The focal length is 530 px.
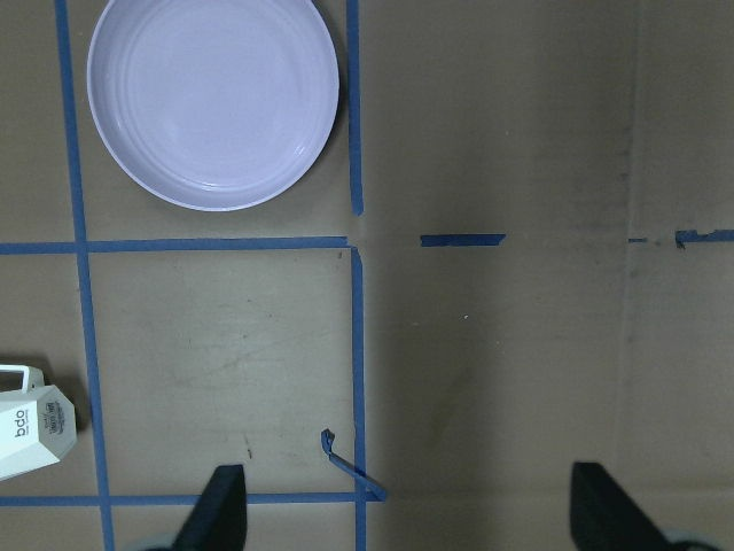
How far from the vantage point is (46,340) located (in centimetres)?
47.5

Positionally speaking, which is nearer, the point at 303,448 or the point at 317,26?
the point at 317,26

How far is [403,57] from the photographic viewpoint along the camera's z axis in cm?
44.1

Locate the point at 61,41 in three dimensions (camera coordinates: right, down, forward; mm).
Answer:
(-258, -193, 438)

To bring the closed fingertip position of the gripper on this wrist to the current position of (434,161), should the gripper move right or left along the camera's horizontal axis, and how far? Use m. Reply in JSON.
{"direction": "right", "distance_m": 0.041}

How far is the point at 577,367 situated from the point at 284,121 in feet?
1.107

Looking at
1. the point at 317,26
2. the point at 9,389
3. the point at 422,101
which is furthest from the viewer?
the point at 9,389

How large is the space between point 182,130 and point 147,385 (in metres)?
0.229

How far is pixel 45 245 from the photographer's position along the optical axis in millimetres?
462

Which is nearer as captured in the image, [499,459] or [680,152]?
[680,152]

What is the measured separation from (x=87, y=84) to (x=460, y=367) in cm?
39.1

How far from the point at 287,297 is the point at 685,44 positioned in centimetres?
40.0

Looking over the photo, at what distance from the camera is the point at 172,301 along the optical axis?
0.470 meters

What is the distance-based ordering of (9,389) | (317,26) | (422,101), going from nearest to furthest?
(317,26) → (422,101) → (9,389)

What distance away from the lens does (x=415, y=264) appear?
467 millimetres

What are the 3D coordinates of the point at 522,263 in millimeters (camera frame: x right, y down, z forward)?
(133, -10, 467)

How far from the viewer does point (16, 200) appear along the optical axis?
1.498 feet

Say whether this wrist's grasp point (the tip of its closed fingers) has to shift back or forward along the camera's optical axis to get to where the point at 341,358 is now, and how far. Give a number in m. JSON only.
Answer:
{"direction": "forward", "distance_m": 0.319}

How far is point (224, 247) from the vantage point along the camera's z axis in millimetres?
464

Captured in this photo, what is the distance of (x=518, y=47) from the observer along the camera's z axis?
17.36 inches

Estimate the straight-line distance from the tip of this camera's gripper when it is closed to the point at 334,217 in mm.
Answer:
322

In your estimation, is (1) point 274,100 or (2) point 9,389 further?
(2) point 9,389

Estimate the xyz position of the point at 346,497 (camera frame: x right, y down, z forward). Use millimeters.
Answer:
(-24, 209, 499)

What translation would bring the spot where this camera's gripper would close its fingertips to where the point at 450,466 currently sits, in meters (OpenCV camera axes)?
(0.061, 0.121, 0.335)

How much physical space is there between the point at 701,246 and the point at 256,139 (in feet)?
1.304

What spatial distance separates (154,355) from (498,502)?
347mm

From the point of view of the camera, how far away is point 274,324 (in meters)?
0.474
